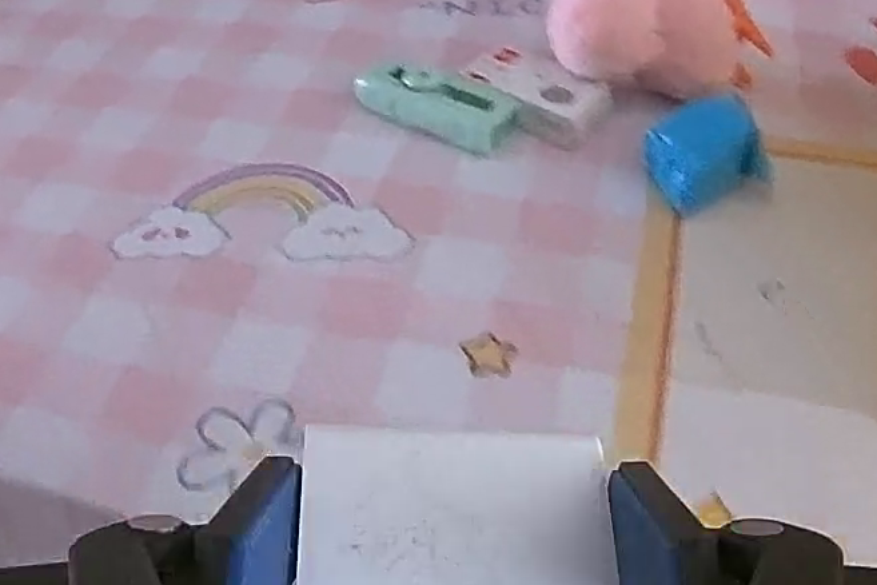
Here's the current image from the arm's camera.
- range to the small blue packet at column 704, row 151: 34 centimetres
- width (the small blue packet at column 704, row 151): 4 centimetres
